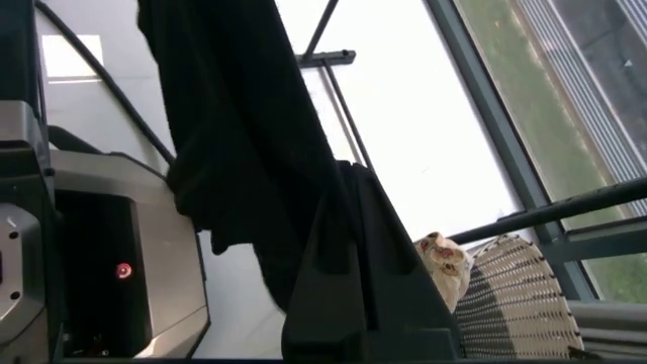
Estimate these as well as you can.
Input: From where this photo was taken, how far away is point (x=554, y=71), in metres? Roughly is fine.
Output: 1.2 m, roughly.
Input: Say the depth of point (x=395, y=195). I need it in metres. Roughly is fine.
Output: I'd say 1.1 m.
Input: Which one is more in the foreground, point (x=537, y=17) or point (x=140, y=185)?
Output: I'd say point (x=140, y=185).
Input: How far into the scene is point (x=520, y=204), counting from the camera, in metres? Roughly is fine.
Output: Estimated at 1.3 m.
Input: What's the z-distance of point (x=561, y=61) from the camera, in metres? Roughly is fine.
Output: About 1.2 m.
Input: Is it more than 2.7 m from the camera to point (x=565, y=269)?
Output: No.
